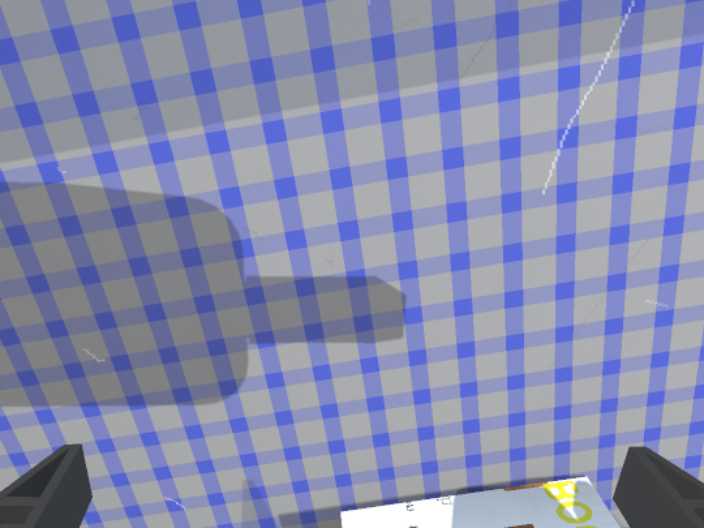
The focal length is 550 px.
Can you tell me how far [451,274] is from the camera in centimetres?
15.4

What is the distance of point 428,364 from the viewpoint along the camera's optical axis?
0.542 feet

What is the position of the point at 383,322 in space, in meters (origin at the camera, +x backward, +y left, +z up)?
(-0.158, -0.009, -0.017)

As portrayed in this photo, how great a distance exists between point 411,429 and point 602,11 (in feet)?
0.410

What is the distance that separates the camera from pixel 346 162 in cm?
13.9

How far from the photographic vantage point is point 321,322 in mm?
156

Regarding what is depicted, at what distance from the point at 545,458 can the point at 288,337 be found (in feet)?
0.315

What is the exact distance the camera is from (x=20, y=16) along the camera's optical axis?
0.119 m

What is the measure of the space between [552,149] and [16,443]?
0.179 meters

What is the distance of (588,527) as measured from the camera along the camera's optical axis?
0.557ft

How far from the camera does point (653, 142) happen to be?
0.476 ft

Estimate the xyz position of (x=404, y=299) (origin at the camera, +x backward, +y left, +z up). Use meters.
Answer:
(-0.156, -0.015, -0.010)

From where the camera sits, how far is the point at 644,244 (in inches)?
6.15

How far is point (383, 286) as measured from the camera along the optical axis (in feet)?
0.504

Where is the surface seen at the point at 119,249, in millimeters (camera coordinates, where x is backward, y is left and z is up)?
(-142, 62, 4)
